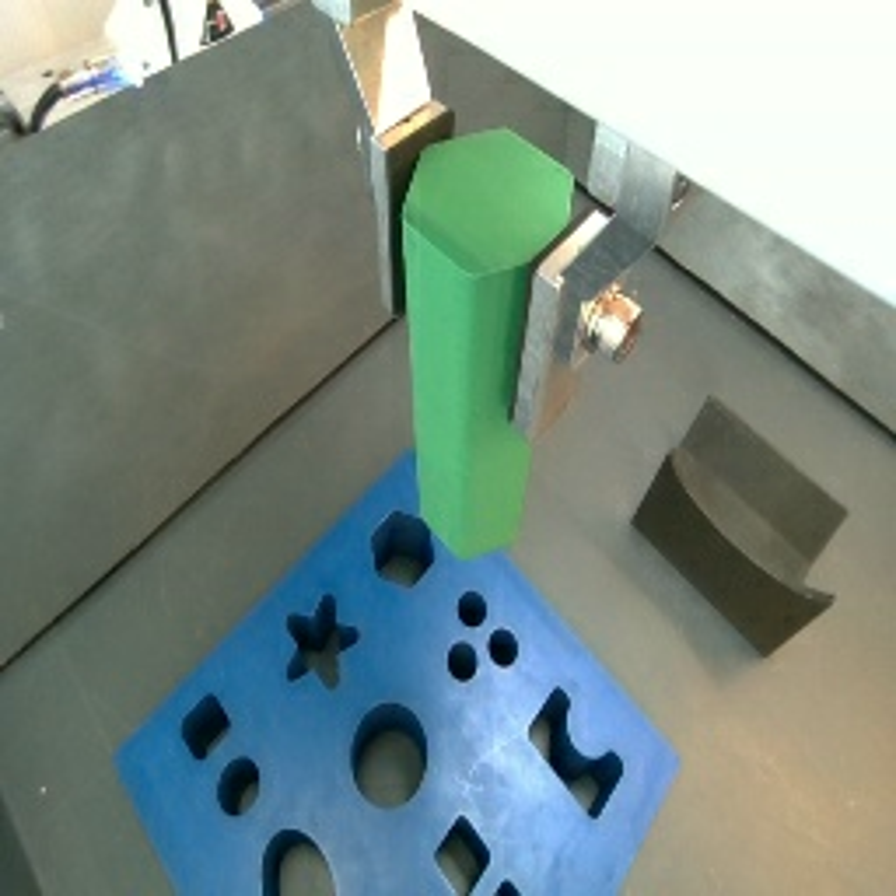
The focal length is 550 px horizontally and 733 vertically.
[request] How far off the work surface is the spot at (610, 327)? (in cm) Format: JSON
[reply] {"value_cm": 30.0}
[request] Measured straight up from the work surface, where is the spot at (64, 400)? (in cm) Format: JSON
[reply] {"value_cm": 11.0}
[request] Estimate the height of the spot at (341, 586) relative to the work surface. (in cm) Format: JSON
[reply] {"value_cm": 4.9}
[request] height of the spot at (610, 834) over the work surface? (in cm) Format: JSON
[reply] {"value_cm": 4.9}
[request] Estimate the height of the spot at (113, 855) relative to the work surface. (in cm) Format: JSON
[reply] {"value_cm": 0.0}
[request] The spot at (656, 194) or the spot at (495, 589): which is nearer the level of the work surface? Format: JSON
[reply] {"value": "spot at (495, 589)"}
